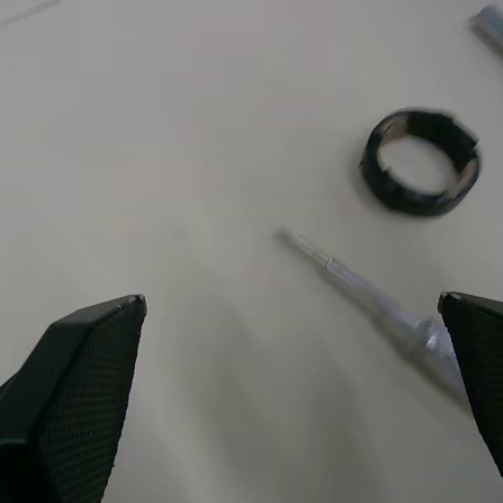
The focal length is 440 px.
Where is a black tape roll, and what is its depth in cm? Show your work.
Pixel: (437, 128)
Opposite edges: (377, 124), (461, 199)
Span in the image = √((461 - 377)² + (199 - 124)²) = 113 px
True span ≈ 4.1 cm
Depth = focal length · true span / span in the image = 440 · 4.1 / 113 = 16.0 cm
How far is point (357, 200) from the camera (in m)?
0.162
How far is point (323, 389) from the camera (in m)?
0.137
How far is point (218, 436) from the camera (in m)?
0.132
